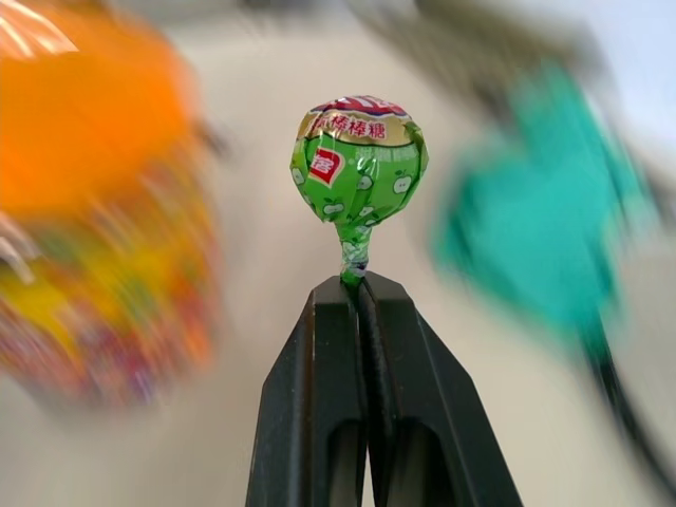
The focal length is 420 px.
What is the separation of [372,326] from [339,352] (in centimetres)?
1.1

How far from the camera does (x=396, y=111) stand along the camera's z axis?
91mm

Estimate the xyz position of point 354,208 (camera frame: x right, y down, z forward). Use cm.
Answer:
(0.5, -0.9, 8.7)

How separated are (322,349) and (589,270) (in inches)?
12.41

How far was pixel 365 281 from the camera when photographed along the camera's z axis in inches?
3.62

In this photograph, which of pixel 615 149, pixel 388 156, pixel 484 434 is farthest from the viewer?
pixel 615 149

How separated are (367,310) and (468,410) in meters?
0.029

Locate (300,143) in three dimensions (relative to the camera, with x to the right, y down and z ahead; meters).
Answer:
(-0.006, -0.024, 0.091)

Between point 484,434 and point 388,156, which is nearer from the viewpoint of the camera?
point 484,434

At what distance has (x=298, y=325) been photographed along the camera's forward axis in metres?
0.079

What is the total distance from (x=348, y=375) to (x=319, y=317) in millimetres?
15

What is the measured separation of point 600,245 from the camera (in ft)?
1.024

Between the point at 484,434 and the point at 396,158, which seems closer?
the point at 484,434

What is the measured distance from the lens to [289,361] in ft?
0.228

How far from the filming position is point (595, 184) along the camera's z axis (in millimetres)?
328

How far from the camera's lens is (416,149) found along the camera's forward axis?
8.9 centimetres

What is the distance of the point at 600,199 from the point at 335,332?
1.099 feet

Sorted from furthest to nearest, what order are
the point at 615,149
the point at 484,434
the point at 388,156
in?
the point at 615,149, the point at 388,156, the point at 484,434

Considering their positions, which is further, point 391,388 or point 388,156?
point 388,156

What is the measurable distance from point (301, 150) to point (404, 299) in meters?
0.039

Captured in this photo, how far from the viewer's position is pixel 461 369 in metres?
0.067

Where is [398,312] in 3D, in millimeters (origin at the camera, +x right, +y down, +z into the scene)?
(13, 11, 77)

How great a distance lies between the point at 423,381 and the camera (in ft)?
0.205
